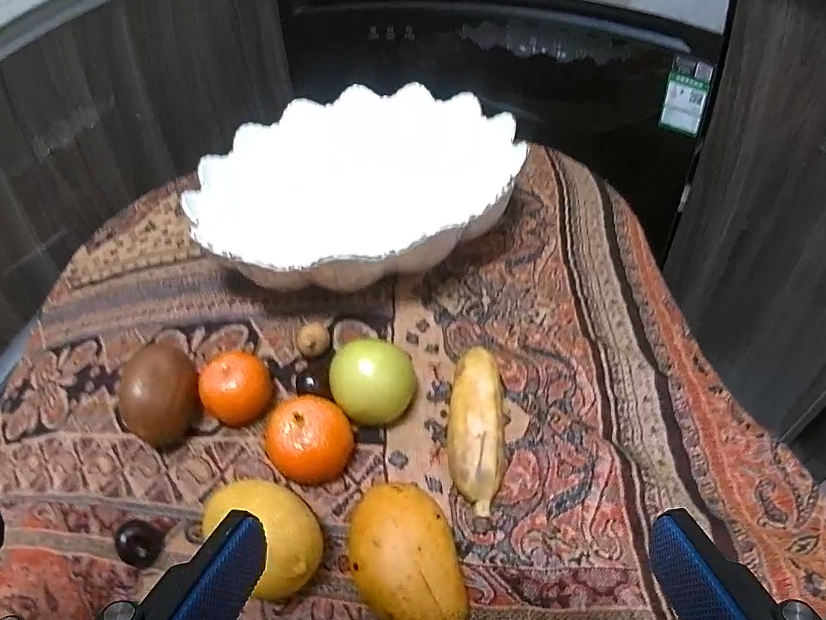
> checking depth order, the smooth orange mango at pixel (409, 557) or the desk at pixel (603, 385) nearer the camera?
Looks like the smooth orange mango.
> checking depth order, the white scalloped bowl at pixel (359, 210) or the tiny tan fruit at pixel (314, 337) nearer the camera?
Looks like the tiny tan fruit.
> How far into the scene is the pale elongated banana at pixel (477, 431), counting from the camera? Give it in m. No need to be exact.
About 0.24 metres from the camera.
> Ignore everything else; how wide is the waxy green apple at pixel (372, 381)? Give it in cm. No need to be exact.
I'd say 5 centimetres.
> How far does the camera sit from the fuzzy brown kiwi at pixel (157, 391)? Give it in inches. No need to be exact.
It's roughly 9 inches from the lens.
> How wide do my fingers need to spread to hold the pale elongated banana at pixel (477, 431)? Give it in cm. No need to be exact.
Something like 3 centimetres.
